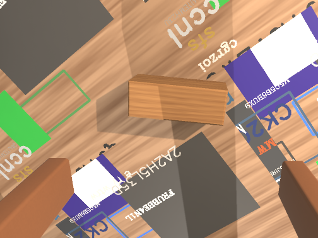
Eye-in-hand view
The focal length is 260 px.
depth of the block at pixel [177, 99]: 21.7cm
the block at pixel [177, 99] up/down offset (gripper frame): up 0.9cm
